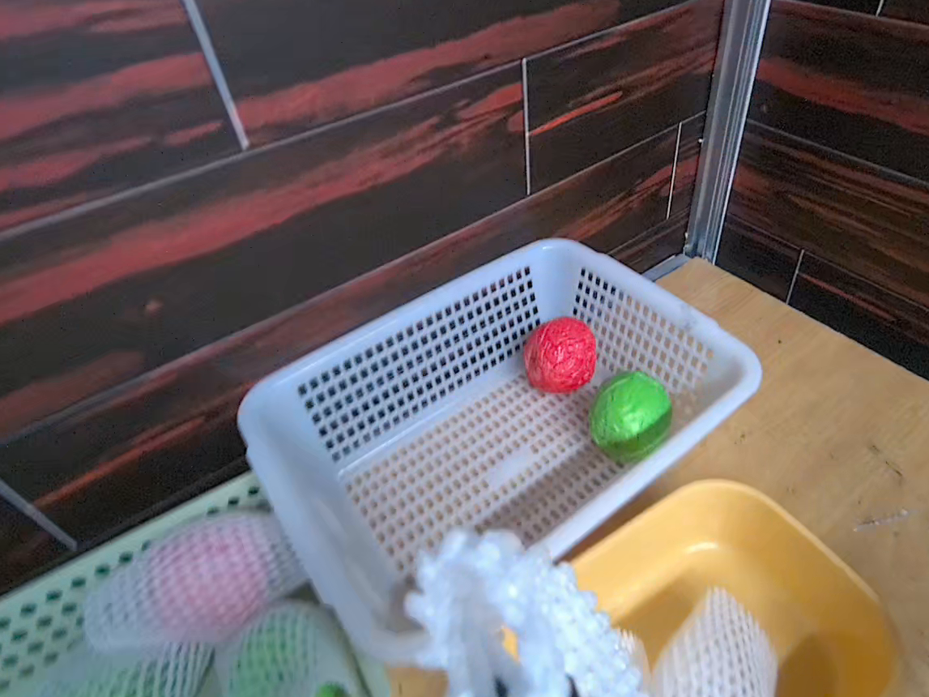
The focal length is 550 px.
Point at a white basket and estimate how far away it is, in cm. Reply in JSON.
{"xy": [406, 438], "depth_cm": 51.3}
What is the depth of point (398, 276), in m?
0.47
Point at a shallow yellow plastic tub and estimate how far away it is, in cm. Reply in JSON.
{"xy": [713, 536], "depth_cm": 41.8}
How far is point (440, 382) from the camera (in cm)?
52.5
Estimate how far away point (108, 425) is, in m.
0.37
